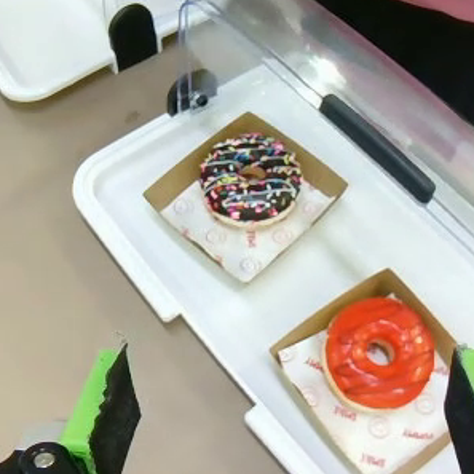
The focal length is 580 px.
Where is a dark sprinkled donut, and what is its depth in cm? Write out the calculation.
Pixel: (251, 174)
Opposite edges: (205, 194), (298, 166)
Span in pixels = √((298 - 205)² + (194 - 166)²) = 97 px
Real span ≈ 8.8 cm
Depth = focal length × real span / span in pixels = 580 × 8.8 / 97 = 52.6 cm
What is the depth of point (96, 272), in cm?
49.9
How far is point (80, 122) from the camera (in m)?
0.589
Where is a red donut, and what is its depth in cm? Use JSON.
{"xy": [379, 324], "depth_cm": 45.1}
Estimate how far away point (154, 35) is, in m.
0.629
